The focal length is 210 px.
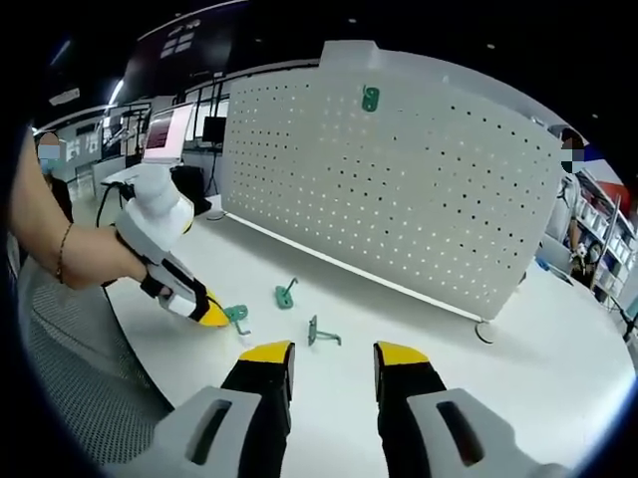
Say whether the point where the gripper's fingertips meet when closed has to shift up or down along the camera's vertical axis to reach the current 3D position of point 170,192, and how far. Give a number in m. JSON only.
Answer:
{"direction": "up", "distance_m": 0.099}

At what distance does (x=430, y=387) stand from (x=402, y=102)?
34.7 cm

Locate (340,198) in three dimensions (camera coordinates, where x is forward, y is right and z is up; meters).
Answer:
(0.369, 0.016, 0.082)

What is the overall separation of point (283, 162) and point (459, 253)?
36.8 centimetres

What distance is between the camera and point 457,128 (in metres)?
0.238

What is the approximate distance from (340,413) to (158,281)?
0.224m

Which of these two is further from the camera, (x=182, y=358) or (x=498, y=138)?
(x=498, y=138)

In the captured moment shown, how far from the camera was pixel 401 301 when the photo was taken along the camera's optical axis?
35.4 centimetres

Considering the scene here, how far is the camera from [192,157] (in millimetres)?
2150

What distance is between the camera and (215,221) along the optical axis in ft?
1.617

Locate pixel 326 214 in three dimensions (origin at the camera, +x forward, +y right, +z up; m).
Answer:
(0.393, -0.010, 0.056)

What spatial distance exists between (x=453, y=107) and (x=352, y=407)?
41.7 centimetres

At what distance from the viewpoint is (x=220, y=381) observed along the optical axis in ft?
0.559

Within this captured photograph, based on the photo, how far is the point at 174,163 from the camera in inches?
22.03

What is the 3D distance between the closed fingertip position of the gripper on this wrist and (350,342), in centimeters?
15.4

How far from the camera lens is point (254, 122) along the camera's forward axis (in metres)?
0.390

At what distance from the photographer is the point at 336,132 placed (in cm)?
32.6

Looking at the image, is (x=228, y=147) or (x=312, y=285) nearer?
(x=312, y=285)

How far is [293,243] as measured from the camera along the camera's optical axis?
0.461 meters

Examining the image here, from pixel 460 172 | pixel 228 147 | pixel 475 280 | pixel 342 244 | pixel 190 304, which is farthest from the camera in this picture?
pixel 228 147

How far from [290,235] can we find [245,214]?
14.7cm

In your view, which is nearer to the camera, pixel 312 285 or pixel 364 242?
pixel 312 285

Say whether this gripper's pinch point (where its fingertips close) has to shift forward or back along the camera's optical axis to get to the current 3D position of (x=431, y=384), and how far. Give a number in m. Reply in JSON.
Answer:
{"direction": "back", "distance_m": 0.068}

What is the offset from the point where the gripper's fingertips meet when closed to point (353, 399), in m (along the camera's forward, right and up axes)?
(0.058, 0.013, -0.116)

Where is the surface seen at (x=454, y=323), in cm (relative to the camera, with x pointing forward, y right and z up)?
(31.5, 22.1, -14.2)

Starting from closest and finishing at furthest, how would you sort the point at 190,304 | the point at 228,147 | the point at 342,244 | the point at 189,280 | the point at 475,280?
the point at 190,304 → the point at 189,280 → the point at 475,280 → the point at 342,244 → the point at 228,147

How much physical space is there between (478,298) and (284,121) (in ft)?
1.646
